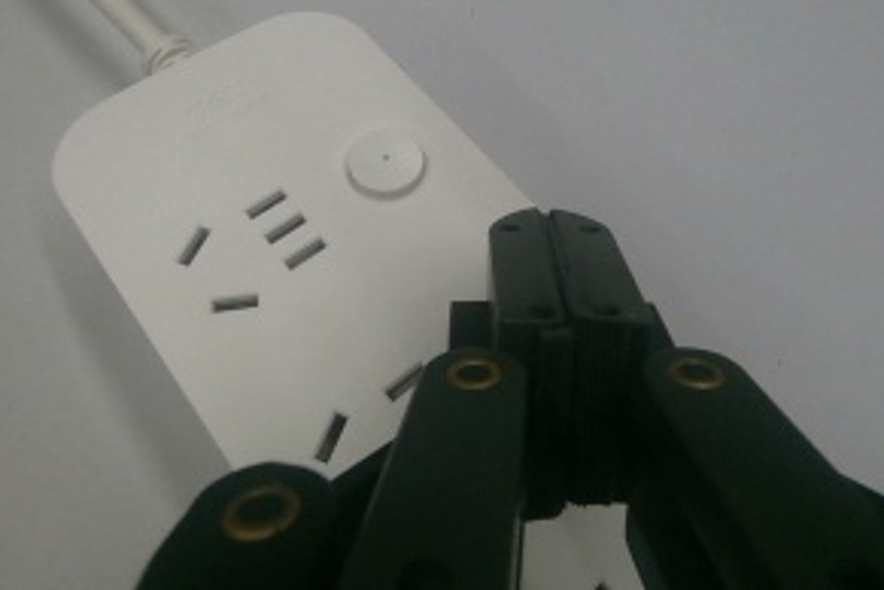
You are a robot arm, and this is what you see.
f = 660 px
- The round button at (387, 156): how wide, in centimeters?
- Around 1.4cm across.
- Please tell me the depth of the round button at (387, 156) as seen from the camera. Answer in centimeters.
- It's about 12.3cm away.
